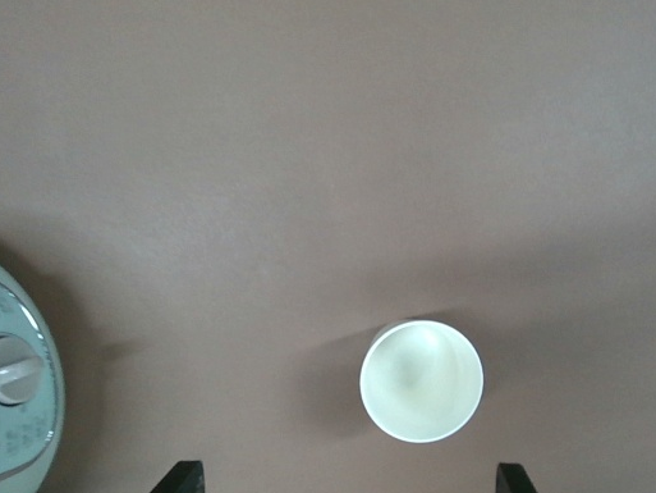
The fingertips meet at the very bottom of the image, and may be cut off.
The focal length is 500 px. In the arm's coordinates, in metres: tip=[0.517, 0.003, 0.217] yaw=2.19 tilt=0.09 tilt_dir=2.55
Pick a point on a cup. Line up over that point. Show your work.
Cup: at (421, 373)
Spot straight below the gripper: (345, 367)
Offset right in the image ~ 0.058 m
Offset up in the image ~ -0.006 m
Image right, in the arm's axes = (cos(yaw), sin(yaw)) = (cos(2.19), sin(2.19)) = (-0.580, 0.814)
Image up, in the arm's axes = (-sin(yaw), cos(yaw)) = (-0.814, -0.580)
Move = offset right * image right + offset up * image up = 0.058 * (-0.580, 0.814) + (-0.006) * (-0.814, -0.580) = (-0.029, 0.051) m
Target = tip + move = (0.517, 0.003) + (-0.029, 0.051) = (0.488, 0.054) m
Length of the move = sqrt((-0.029)**2 + 0.051**2) = 0.059 m
Lined up to begin with (within 0.02 m)? 0.059 >= 0.02, so no
